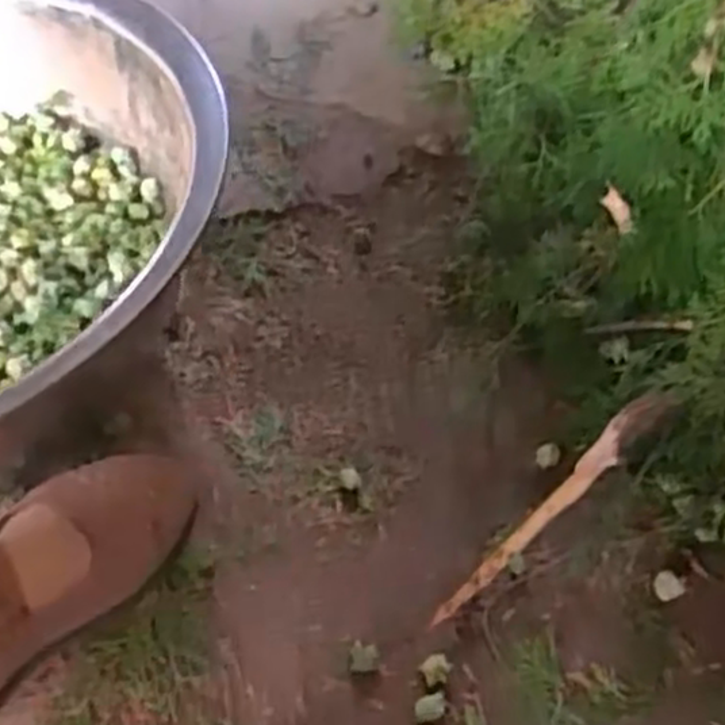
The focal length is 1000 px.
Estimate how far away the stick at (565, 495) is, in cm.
58.2
